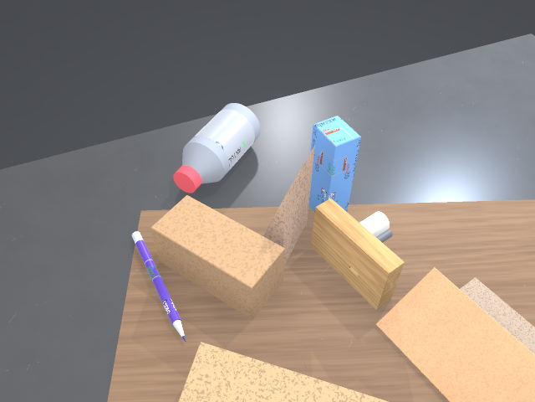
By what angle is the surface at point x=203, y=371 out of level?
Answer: 10°
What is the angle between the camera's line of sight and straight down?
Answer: 43°
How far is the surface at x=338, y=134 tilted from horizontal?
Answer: 0°
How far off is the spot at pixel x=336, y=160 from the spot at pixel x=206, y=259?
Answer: 0.16 m
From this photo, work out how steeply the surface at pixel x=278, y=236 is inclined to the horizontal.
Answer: 90°
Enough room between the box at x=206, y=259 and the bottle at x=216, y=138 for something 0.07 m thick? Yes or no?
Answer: no
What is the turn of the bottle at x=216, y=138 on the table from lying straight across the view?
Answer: 61°
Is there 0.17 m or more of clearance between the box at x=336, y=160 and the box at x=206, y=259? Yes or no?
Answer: no
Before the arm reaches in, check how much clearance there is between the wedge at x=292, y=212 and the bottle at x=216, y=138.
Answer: 0.08 m
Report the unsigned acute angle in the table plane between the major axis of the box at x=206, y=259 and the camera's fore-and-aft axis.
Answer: 56°
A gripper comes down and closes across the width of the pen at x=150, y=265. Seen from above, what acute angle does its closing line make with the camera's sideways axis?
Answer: 29°
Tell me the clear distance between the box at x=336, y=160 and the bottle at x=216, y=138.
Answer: 0.09 m
